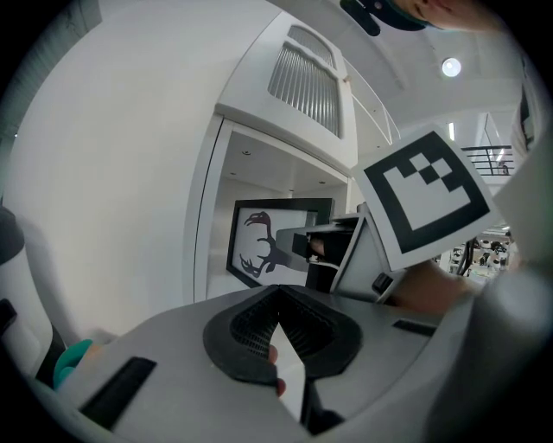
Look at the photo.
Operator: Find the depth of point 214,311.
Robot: From the lens, point 214,311 is about 63 millimeters away.
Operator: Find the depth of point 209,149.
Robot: From the lens, point 209,149 is about 137 millimeters away.
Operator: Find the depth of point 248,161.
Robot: From the lens, point 248,161 is about 241 millimeters away.
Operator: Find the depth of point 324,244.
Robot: From the lens, point 324,244 is about 102 millimeters away.
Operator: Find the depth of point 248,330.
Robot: From the lens, point 248,330 is about 66 millimeters away.
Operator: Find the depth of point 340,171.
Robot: From the lens, point 340,171 is about 256 millimeters away.
